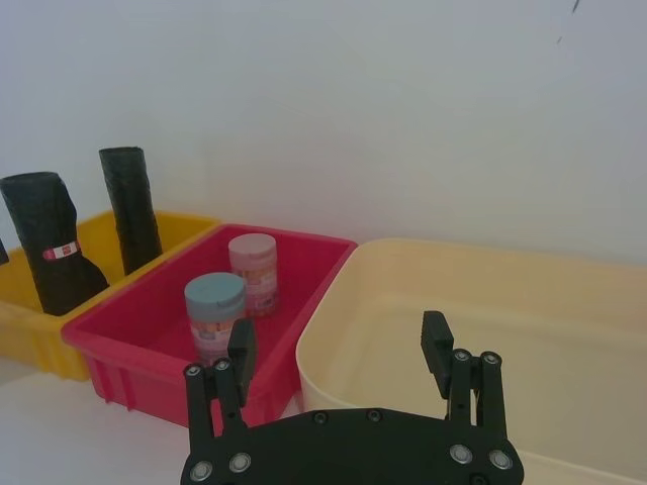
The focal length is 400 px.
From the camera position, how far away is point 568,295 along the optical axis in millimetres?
398

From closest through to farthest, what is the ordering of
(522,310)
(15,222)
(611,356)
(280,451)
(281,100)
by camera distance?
1. (280,451)
2. (15,222)
3. (611,356)
4. (522,310)
5. (281,100)

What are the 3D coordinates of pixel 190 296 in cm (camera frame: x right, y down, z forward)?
(-10.8, 4.3, 31.9)

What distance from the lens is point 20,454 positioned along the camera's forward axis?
0.286 m

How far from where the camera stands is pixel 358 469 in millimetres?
101

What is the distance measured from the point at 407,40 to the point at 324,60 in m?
0.095

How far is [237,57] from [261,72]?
36 millimetres

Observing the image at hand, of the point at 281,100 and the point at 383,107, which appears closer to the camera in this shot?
the point at 383,107

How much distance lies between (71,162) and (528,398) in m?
0.701

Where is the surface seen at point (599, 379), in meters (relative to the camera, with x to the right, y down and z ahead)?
(0.242, 0.120, 0.346)

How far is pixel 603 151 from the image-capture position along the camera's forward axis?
0.369 m

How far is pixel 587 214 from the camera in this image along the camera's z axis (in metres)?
0.401

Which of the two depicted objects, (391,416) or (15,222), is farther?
(15,222)

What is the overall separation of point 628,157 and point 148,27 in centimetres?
55.5

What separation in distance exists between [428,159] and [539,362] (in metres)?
0.234

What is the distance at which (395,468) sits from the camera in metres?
0.100

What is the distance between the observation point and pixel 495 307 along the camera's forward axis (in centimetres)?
42.5

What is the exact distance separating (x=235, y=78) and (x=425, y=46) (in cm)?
23.1

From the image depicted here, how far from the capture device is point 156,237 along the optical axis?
0.477 metres

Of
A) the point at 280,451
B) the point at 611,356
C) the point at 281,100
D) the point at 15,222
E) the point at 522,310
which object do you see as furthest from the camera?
the point at 281,100

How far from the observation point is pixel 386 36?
0.405 meters

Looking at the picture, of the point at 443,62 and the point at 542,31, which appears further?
the point at 443,62

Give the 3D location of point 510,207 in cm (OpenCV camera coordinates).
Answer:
(20.0, -3.8, 42.9)
